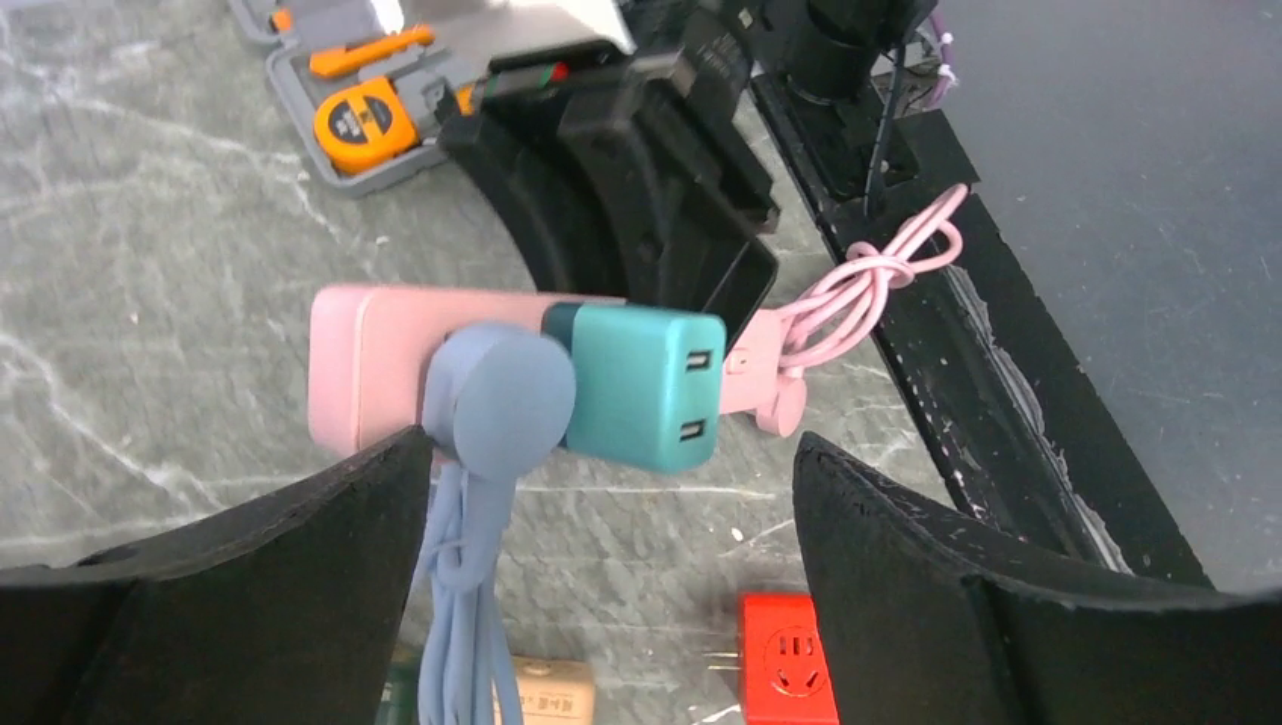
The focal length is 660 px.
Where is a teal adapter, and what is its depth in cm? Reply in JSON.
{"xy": [647, 354], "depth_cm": 16.0}
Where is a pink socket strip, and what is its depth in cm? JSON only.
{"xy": [380, 325], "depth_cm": 14.3}
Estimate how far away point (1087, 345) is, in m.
0.43
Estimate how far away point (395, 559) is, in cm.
12.5
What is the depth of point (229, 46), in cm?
46.1
